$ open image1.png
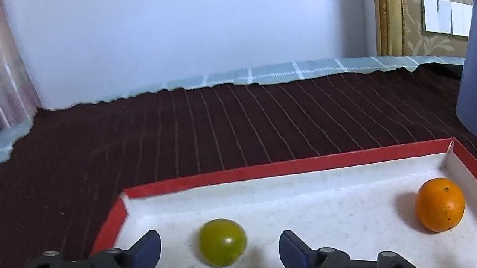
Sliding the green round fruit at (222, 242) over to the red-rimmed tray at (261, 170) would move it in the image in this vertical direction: up.
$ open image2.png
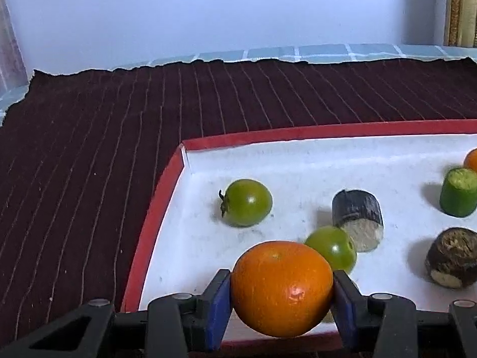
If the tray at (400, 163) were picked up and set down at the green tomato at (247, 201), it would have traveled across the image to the left.
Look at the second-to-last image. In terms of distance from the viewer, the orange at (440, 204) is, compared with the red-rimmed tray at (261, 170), closer.
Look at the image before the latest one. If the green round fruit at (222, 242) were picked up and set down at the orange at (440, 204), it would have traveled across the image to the right.
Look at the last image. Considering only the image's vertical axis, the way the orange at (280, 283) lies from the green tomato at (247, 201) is down.
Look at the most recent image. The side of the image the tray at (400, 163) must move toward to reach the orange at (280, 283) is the left.
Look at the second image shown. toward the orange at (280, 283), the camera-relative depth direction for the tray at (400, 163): closer
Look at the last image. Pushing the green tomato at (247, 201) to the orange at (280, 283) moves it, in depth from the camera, closer
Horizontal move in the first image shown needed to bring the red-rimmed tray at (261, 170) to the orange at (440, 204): right.
